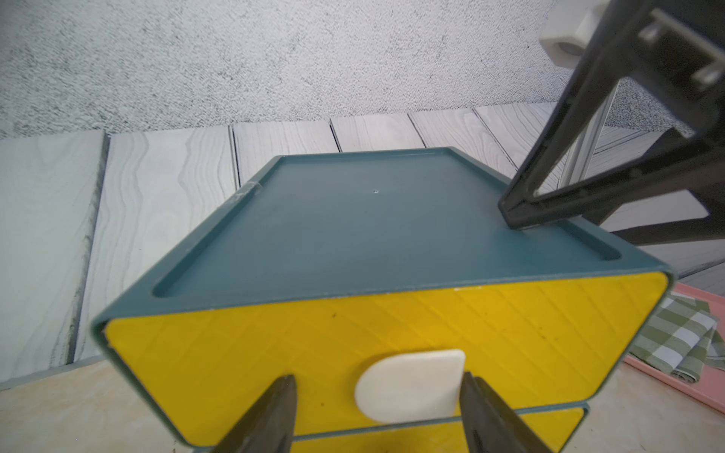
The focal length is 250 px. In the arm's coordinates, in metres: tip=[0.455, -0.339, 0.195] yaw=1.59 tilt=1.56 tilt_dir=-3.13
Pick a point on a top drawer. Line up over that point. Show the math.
Top drawer: at (354, 333)
Going straight down, the gripper lands at: (371, 383)
Offset right in the picture ≈ -0.005 m
Offset up in the picture ≈ -0.001 m
Picture right, in the arm's axes = (cos(yaw), sin(yaw)) = (cos(1.59), sin(1.59)) = (-0.019, 1.000)
Picture up, in the arm's axes = (-sin(yaw), cos(yaw)) = (-1.000, -0.019)
Move = offset right × picture right + offset up × picture up = -0.005 × (-0.019, 1.000) + (-0.001) × (-1.000, -0.019) = (0.001, -0.005) m
Target = tip + move = (0.455, -0.339) + (0.001, -0.005) = (0.456, -0.344) m
Length of the move = √(0.001² + (-0.005)²) = 0.005 m
Lined up to begin with (within 0.02 m)? 0.005 < 0.02, so yes
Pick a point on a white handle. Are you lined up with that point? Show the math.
White handle: at (410, 385)
Going straight down, the gripper lands at: (371, 383)
Offset right in the picture ≈ 0.014 m
Offset up in the picture ≈ -0.003 m
Picture right, in the arm's axes = (cos(yaw), sin(yaw)) = (cos(1.59), sin(1.59)) = (-0.019, 1.000)
Picture up, in the arm's axes = (-sin(yaw), cos(yaw)) = (-1.000, -0.019)
Move = offset right × picture right + offset up × picture up = 0.014 × (-0.019, 1.000) + (-0.003) × (-1.000, -0.019) = (0.003, 0.014) m
Target = tip + move = (0.455, -0.339) + (0.003, 0.014) = (0.458, -0.325) m
Length of the move = √(0.003² + 0.014²) = 0.014 m
Lined up (within 0.02 m)? 0.014 < 0.02, so yes
